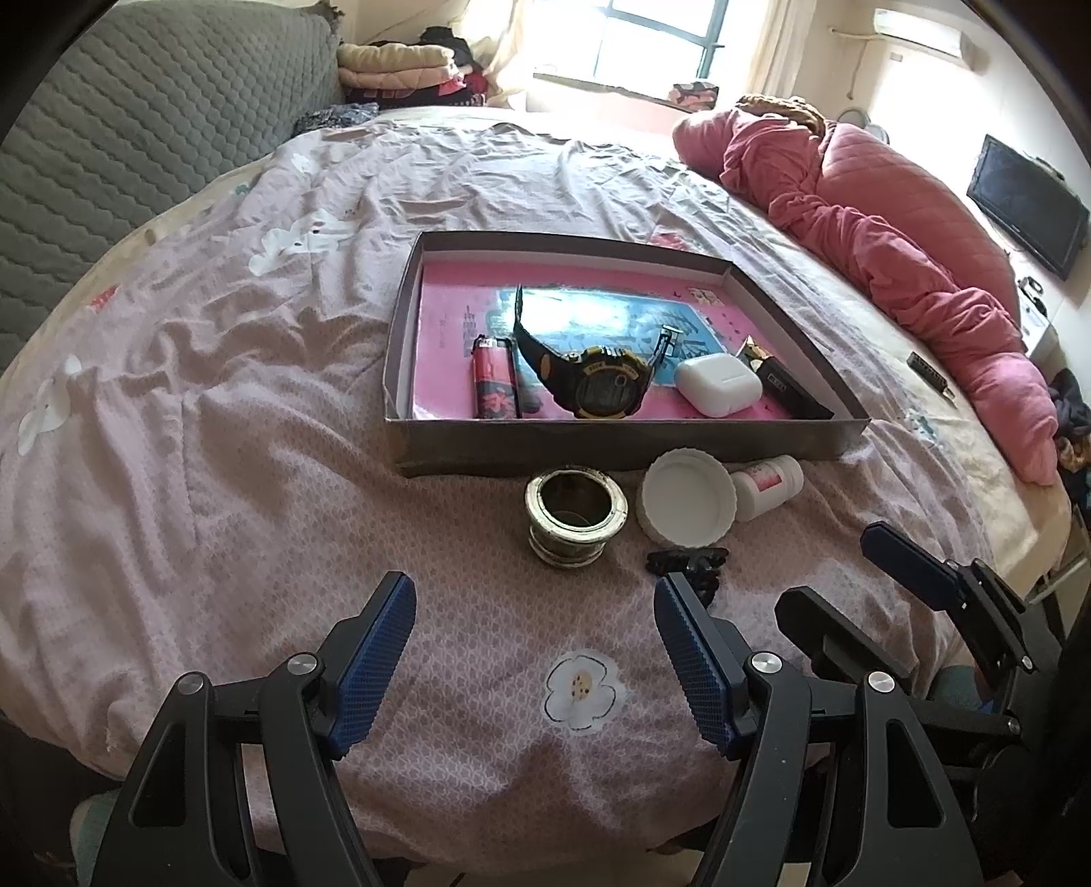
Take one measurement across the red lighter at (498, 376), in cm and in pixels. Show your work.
Physical size ~ 2.4 cm
Edge pixels: (473, 378), (516, 376)
Apparent size = sqrt((516 - 473)**2 + (378 - 376)**2) = 43 px
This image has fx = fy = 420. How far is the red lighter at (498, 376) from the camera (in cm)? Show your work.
Distance from the camera = focal length * physical size / apparent size = 420 * 2.4 / 43 = 23.4 cm
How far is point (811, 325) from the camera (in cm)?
38.6
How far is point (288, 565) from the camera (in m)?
0.151
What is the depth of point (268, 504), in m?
0.166
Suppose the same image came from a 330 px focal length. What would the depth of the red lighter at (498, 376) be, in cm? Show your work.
Distance from the camera = focal length * physical size / apparent size = 330 * 2.4 / 43 = 18.4 cm
